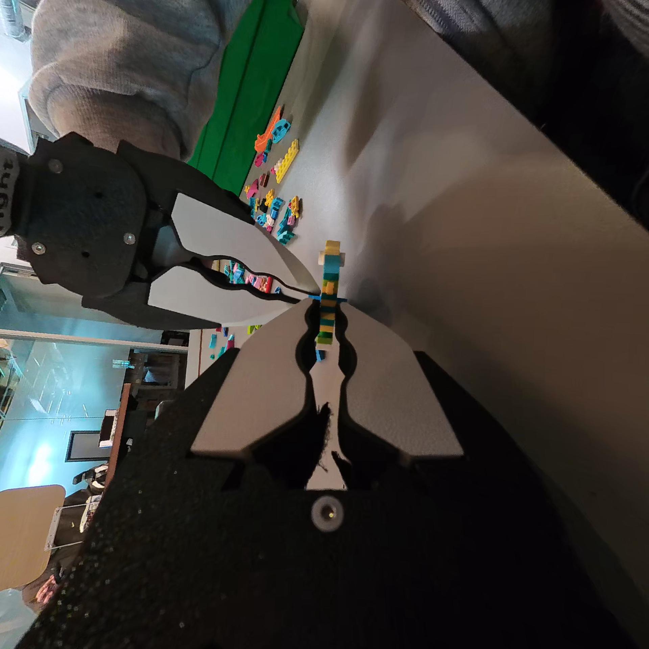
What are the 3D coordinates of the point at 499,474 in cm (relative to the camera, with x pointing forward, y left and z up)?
(6.0, -3.8, -3.3)

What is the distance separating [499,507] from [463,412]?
0.02 m

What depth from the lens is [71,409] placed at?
306.1cm

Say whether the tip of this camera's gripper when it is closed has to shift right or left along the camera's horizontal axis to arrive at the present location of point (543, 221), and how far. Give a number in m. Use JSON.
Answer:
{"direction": "right", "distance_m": 0.075}

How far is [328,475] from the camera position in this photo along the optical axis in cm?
16.8

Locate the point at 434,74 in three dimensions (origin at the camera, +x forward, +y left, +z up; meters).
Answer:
(0.146, -0.059, 0.134)

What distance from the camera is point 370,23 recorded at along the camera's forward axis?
20.9cm

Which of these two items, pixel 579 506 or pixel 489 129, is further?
pixel 489 129

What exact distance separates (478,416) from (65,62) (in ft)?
0.91

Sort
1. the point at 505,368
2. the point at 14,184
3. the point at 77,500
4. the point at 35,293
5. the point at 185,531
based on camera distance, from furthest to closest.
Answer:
the point at 35,293, the point at 77,500, the point at 14,184, the point at 505,368, the point at 185,531

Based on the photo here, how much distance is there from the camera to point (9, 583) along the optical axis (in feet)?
3.39

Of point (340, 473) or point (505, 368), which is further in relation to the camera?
point (340, 473)

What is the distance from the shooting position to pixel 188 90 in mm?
197

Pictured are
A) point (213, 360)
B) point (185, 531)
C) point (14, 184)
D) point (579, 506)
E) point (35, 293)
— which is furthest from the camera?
point (35, 293)

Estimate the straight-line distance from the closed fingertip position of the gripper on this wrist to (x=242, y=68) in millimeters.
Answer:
389

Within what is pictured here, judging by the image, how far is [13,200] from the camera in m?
0.12

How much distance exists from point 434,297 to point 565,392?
0.06 metres

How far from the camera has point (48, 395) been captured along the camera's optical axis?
3.02 meters

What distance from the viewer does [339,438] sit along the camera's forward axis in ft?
0.25

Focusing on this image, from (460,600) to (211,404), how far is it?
0.211 feet

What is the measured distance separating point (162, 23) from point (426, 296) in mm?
233

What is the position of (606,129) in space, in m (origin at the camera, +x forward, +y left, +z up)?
(0.095, -0.098, 0.068)

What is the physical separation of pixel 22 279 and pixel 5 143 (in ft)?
16.72

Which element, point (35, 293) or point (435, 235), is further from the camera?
point (35, 293)

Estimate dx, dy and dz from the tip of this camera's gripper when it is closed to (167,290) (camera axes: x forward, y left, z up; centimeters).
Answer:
(0.5, 8.6, 0.9)

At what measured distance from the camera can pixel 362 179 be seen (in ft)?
0.61

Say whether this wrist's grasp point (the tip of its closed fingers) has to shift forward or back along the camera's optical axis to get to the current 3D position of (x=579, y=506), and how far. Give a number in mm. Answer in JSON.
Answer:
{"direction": "back", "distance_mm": 68}
